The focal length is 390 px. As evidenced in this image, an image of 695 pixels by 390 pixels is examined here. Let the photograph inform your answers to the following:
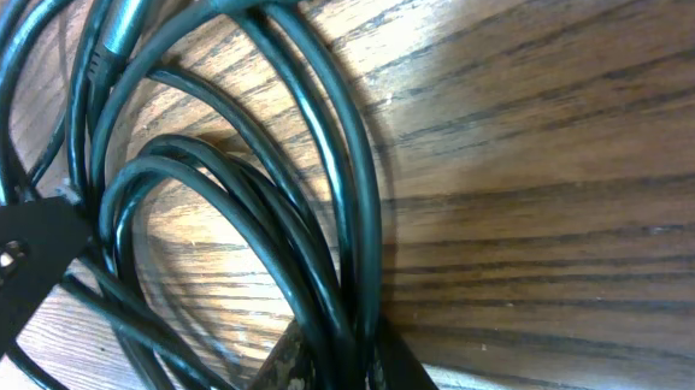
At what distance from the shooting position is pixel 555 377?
3.03 inches

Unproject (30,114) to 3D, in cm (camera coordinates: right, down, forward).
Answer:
(-12.7, -3.2, 15.6)

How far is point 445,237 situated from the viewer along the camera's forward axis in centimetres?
7.9

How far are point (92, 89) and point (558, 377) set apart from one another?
140 mm

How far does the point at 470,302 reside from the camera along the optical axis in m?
0.08

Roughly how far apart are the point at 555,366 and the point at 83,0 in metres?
0.16

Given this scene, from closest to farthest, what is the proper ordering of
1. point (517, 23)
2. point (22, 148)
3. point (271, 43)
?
point (517, 23) → point (271, 43) → point (22, 148)

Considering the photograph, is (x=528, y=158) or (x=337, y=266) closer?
(x=528, y=158)

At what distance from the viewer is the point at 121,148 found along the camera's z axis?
0.13 metres

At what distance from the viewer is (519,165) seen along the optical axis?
0.222 ft

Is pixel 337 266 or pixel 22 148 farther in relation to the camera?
pixel 22 148

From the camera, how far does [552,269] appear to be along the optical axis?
0.07 meters

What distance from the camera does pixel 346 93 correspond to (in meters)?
0.08

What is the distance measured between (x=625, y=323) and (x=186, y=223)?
11.6cm

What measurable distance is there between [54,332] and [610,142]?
28.2 cm

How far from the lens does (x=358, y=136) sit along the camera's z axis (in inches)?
3.08

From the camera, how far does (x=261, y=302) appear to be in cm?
11.8

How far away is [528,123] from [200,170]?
0.08 metres

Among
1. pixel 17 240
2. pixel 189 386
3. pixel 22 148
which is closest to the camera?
pixel 17 240

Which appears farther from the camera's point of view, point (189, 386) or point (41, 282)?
point (189, 386)

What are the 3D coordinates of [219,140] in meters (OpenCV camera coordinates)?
(-0.034, -0.014, 0.103)

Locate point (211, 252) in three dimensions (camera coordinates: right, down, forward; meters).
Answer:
(-0.042, 0.018, 0.122)

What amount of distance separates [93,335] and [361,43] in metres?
0.20
